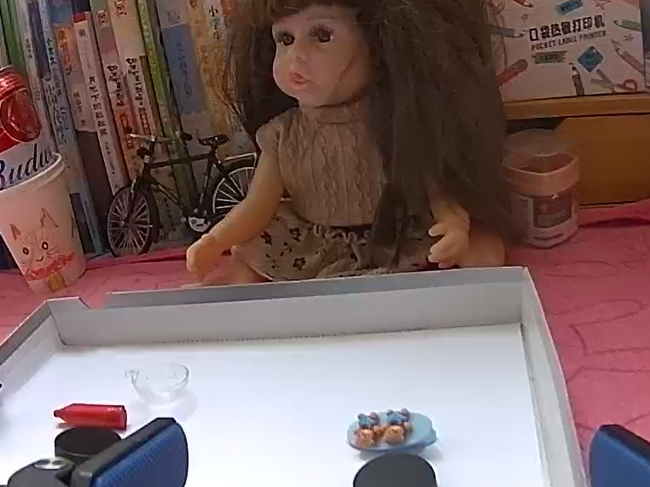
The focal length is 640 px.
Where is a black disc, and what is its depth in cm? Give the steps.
Pixel: (394, 477)
Opposite edges: (353, 484), (433, 470)
Size in pixels = sqrt((433 - 353)**2 + (484 - 470)**2) = 81 px
Actual size ~ 3.3 cm
Distance = focal length * actual size / size in pixels = 640 * 3.3 / 81 = 26.1 cm
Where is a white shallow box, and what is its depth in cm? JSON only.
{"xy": [285, 362], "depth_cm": 34.1}
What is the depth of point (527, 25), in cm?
43.4
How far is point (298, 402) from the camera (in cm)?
30.8
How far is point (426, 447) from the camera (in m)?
0.269
